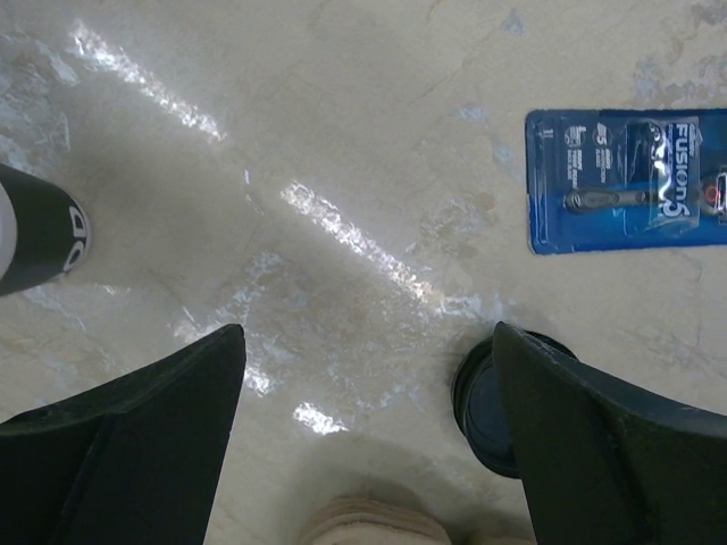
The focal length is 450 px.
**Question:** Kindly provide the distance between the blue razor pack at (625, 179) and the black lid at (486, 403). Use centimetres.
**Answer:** 19 cm

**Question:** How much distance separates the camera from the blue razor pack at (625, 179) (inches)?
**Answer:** Roughly 13 in.

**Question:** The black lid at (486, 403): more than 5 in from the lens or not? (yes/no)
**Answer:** yes

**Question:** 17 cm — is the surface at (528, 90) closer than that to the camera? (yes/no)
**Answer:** no

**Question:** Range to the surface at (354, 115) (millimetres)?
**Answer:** It's roughly 304 mm from the lens.

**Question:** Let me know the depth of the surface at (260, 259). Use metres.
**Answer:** I'd estimate 0.30 m.

